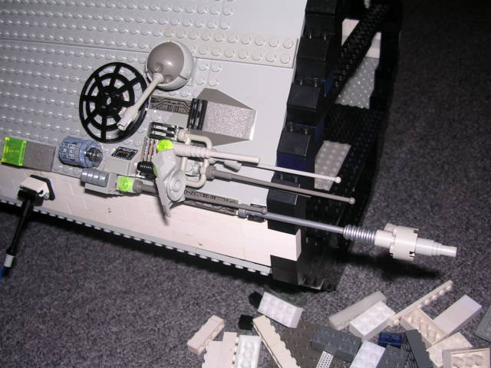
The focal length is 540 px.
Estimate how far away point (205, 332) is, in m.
0.415
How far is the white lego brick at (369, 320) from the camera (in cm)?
40.8
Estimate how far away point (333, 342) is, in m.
0.392
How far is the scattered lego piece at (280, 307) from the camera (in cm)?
42.2
